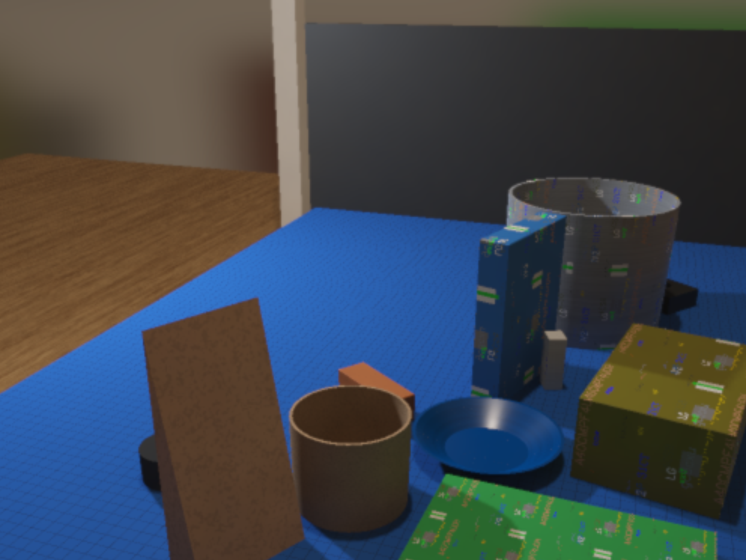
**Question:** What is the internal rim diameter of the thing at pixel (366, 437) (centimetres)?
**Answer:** around 9.7 cm

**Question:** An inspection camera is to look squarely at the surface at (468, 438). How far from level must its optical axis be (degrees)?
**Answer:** around 90 deg

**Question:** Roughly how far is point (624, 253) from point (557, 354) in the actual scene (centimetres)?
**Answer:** around 16.4 cm

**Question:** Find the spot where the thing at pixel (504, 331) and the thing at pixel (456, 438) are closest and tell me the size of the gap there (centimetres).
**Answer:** around 1.6 cm

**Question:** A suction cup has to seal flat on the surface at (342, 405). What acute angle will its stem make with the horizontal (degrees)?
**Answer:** around 0 deg

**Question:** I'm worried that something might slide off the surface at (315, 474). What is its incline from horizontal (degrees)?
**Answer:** around 89 deg

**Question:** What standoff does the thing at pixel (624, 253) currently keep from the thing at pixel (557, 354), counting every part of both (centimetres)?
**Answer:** around 9.6 cm

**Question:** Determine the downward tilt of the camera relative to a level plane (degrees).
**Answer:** around 20 deg

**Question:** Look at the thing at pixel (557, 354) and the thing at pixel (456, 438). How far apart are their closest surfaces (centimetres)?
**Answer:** around 8.0 cm

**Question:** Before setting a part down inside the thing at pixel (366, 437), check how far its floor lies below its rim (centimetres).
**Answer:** around 7.6 cm

